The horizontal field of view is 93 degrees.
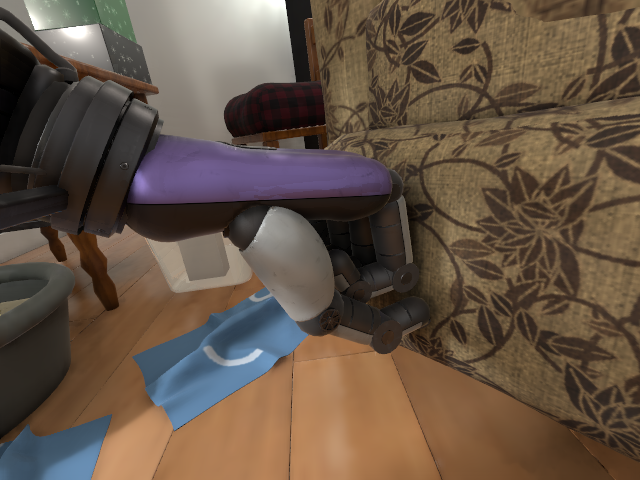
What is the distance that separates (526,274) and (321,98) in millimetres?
711

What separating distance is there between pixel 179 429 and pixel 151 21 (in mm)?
1502

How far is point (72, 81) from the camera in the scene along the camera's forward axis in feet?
0.556

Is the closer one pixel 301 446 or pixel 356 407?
pixel 301 446

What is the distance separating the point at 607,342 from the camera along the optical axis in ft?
0.612

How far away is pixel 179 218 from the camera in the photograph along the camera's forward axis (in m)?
0.169

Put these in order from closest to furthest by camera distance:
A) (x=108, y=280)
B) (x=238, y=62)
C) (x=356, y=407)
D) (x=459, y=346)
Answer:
(x=459, y=346)
(x=356, y=407)
(x=108, y=280)
(x=238, y=62)

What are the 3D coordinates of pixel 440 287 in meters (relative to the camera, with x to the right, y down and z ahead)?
(0.103, 0.040, 0.261)

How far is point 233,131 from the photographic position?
0.942m

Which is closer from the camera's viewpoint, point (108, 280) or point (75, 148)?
point (75, 148)

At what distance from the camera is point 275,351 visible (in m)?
0.462

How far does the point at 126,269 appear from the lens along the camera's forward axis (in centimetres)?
89.5

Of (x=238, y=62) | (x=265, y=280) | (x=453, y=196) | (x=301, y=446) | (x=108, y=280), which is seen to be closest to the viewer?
(x=265, y=280)

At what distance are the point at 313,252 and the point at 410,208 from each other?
0.122 metres

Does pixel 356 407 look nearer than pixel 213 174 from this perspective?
No

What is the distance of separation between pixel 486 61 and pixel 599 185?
13.1 cm

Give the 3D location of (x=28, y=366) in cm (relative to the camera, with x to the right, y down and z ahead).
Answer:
(-37.9, 16.4, 39.7)

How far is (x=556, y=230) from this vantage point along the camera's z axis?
19.3cm

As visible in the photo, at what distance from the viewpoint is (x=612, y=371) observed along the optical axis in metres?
0.188

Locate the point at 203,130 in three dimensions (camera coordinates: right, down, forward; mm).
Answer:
(-526, -495, 1381)

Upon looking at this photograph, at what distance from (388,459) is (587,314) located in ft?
0.734

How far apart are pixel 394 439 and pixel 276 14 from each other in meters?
1.490

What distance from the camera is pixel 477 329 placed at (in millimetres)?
247
